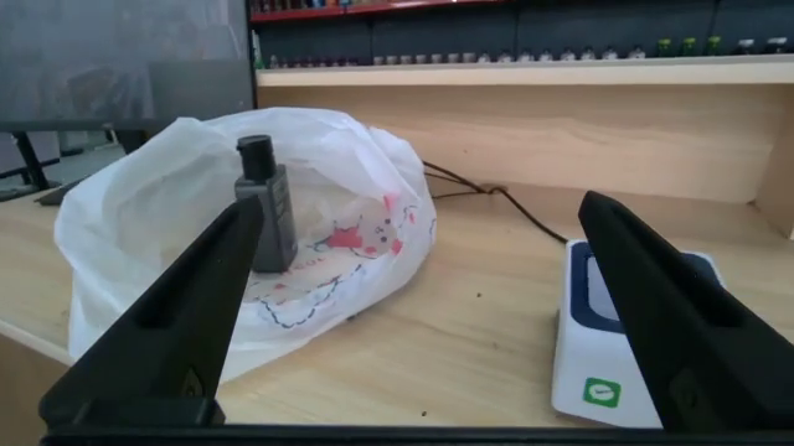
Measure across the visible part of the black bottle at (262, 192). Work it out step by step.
Physical size: about 13.5 cm
Edges: (253, 137), (275, 271)
Size in the image = sqrt((275 - 253)^2 + (271 - 137)^2) = 136 px
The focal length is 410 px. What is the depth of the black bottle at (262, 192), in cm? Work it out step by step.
Depth = focal length * physical size / size in the image = 410 * 13.5 / 136 = 40.7 cm
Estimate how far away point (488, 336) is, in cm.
31.9
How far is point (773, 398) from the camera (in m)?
0.063
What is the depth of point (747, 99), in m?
0.471
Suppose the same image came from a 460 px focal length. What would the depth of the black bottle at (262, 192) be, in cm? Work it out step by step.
Depth = focal length * physical size / size in the image = 460 * 13.5 / 136 = 45.7 cm
